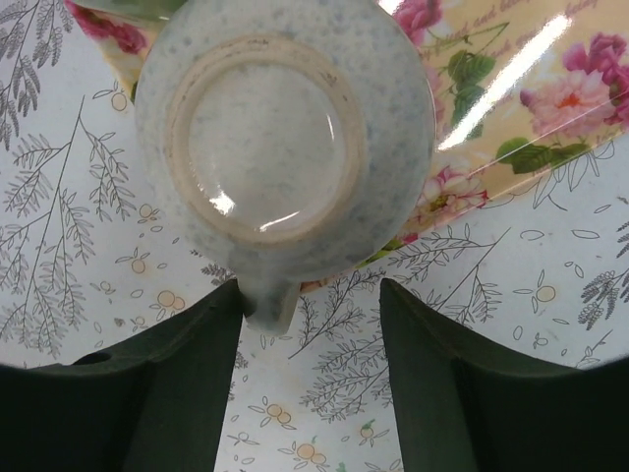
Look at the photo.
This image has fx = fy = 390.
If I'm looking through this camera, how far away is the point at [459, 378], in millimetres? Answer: 68 millimetres
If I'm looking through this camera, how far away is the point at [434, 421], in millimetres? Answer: 82 millimetres
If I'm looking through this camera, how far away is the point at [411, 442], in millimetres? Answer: 103 millimetres
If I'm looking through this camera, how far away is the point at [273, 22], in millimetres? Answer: 92 millimetres
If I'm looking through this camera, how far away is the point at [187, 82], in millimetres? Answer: 98 millimetres
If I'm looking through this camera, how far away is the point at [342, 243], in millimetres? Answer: 109 millimetres
